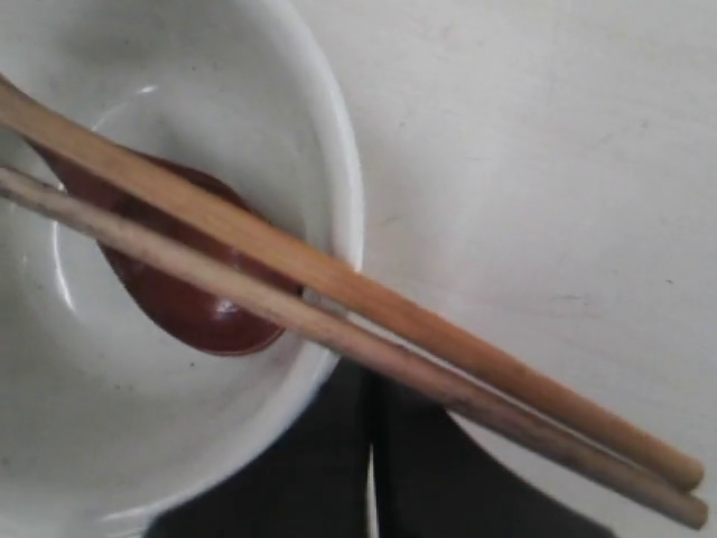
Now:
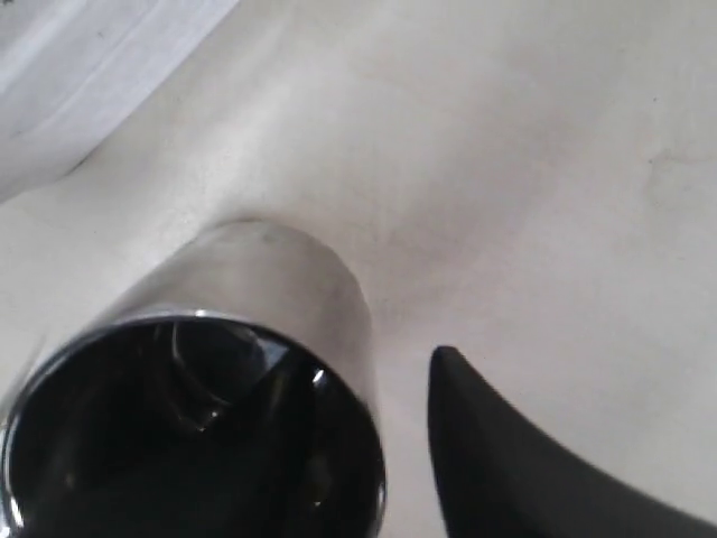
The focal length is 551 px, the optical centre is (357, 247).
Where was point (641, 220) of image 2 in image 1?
out of view
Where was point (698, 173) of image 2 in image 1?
out of view
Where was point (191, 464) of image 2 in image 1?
on the gripper
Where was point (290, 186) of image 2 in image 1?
out of view
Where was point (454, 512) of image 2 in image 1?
on the gripper
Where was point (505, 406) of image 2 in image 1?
on the gripper
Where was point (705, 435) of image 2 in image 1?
out of view
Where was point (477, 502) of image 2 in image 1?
on the gripper
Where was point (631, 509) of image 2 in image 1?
on the gripper
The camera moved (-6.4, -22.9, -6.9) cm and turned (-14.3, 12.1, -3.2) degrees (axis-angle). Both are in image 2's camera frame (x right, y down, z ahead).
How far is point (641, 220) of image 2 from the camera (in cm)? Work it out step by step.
Match in image 1: out of view, so can't triangulate
Depth ≈ 16.9 cm
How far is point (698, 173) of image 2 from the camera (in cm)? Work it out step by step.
Match in image 1: out of view, so can't triangulate
Depth ≈ 16.6 cm
